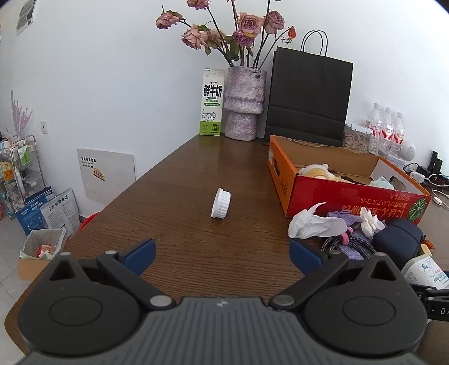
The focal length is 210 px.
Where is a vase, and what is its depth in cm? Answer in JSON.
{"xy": [245, 93], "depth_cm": 58.9}
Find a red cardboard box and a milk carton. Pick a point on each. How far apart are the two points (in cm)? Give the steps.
Red cardboard box: at (298, 193), depth: about 27.6 cm
Milk carton: at (214, 76), depth: about 61.3 cm
Offset in the image plane: about 39.1 cm
Depth offset = 61.3 - 27.6 = 33.7 cm
Total distance = sqrt(offset in the image plane^2 + depth offset^2) = sqrt(39.1^2 + 33.7^2) = 51.6 cm
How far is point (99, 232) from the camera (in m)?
0.237
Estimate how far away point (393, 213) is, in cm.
28.1
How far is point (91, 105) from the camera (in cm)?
84.4
